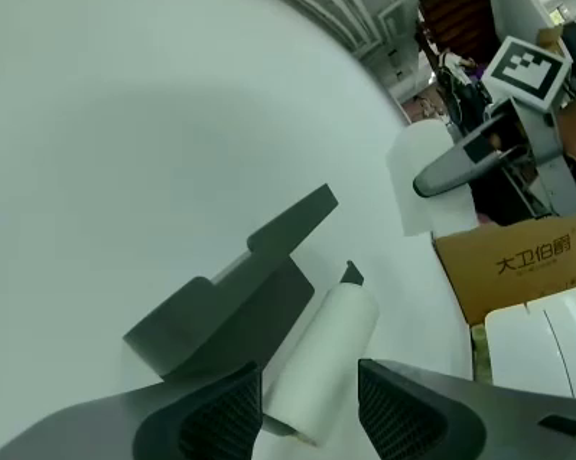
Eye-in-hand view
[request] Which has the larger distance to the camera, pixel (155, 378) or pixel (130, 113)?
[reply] I think pixel (130, 113).
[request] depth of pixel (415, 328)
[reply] Roughly 41.3cm.
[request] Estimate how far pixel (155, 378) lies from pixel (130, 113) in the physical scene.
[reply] Looks like 24.6cm.
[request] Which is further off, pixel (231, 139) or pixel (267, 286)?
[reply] Pixel (231, 139), by depth.
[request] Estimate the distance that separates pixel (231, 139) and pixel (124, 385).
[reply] That's roughly 27.7cm.
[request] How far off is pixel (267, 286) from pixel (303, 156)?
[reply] Estimated: 24.8cm.
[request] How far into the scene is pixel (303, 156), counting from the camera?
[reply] 37.4cm or so.
